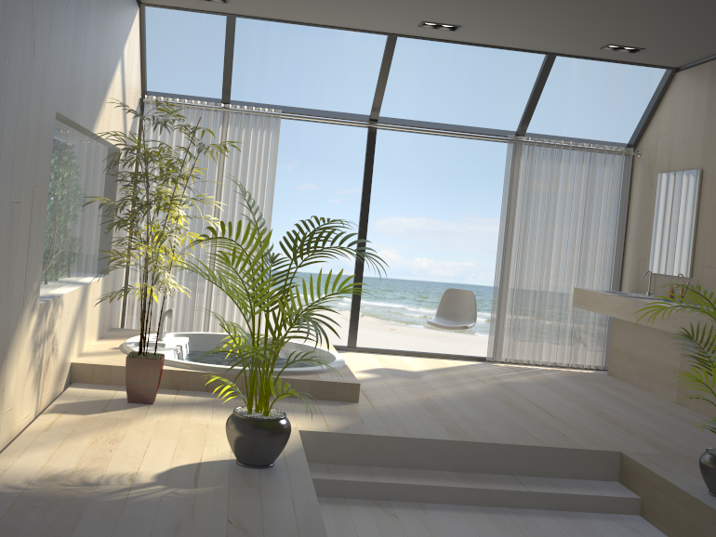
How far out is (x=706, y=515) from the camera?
3.89 metres

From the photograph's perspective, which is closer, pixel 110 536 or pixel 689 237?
pixel 110 536

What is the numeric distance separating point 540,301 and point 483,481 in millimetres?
3403

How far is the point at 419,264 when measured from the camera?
58.7 feet

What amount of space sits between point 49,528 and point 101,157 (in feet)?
11.3

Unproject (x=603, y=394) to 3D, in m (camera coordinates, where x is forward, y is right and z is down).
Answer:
(6.60, 1.94, 0.99)

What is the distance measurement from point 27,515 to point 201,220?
4.46 meters

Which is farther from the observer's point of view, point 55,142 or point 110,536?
point 55,142

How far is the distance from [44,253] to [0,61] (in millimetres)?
1433

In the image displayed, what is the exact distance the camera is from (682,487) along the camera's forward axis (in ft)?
13.6

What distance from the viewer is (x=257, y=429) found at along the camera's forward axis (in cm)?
364

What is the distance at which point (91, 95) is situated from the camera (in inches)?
192

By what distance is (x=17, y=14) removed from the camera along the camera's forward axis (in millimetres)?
3208

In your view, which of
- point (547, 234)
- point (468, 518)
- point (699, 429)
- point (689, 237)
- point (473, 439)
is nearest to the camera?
point (468, 518)

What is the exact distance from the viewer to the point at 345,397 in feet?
17.5

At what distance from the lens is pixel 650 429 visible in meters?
5.44

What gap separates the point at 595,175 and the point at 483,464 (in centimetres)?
387

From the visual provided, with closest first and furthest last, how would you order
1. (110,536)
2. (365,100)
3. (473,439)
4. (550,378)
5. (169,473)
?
(110,536) → (169,473) → (473,439) → (550,378) → (365,100)

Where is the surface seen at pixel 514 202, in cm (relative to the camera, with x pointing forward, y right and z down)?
(755, 143, -61)

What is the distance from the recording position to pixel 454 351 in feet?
58.8

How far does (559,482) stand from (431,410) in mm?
1005

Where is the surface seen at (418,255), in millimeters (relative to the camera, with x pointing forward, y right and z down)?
(17871, 1315, -297)
